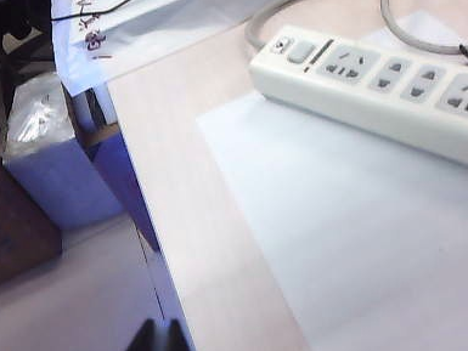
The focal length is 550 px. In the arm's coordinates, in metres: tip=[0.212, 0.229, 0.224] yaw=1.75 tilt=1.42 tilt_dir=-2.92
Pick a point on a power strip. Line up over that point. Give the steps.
Power strip: pixel (463, 113)
Going straight down, the gripper lands: below the picture
Error right in the picture ~ 0.111 m
Error up in the picture ~ 0.203 m
Picture right, in the arm's axes = (cos(yaw), sin(yaw)) = (cos(1.75), sin(1.75)) = (-0.178, 0.984)
Picture up, in the arm's axes = (-sin(yaw), cos(yaw)) = (-0.984, -0.178)
Move = error right * picture right + error up * picture up = 0.111 * (-0.178, 0.984) + 0.203 * (-0.984, -0.178) = (-0.220, 0.073) m
Goal = tip + move = (0.212, 0.229) + (-0.220, 0.073) = (-0.008, 0.302) m
Length of the move = sqrt((-0.220)**2 + 0.073**2) = 0.232 m
Lined up already (within 0.02 m)? 0.232 >= 0.02, so no
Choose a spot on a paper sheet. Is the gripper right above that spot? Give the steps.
Paper sheet: pixel (390, 243)
Going straight down, the gripper lands: below the picture
Error right in the picture ~ 0.053 m
Error up in the picture ~ 0.149 m
Picture right, in the arm's axes = (cos(yaw), sin(yaw)) = (cos(1.75), sin(1.75)) = (-0.178, 0.984)
Picture up, in the arm's axes = (-sin(yaw), cos(yaw)) = (-0.984, -0.178)
Move = error right * picture right + error up * picture up = 0.053 * (-0.178, 0.984) + 0.149 * (-0.984, -0.178) = (-0.156, 0.026) m
Goal = tip + move = (0.212, 0.229) + (-0.156, 0.026) = (0.056, 0.255) m
Length of the move = sqrt((-0.156)**2 + 0.026**2) = 0.158 m
Lined up (within 0.02 m)? 0.158 >= 0.02, so no
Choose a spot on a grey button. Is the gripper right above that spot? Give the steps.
Grey button: pixel (300, 51)
Going straight down, the gripper lands: below the picture
Error right in the picture ~ 0.024 m
Error up in the picture ~ 0.299 m
Picture right, in the arm's axes = (cos(yaw), sin(yaw)) = (cos(1.75), sin(1.75)) = (-0.178, 0.984)
Picture up, in the arm's axes = (-sin(yaw), cos(yaw)) = (-0.984, -0.178)
Move = error right * picture right + error up * picture up = 0.024 * (-0.178, 0.984) + 0.299 * (-0.984, -0.178) = (-0.298, -0.030) m
Goal = tip + move = (0.212, 0.229) + (-0.298, -0.030) = (-0.086, 0.199) m
Length of the move = sqrt((-0.298)**2 + (-0.030)**2) = 0.300 m
Lined up (within 0.02 m)? 0.300 >= 0.02, so no
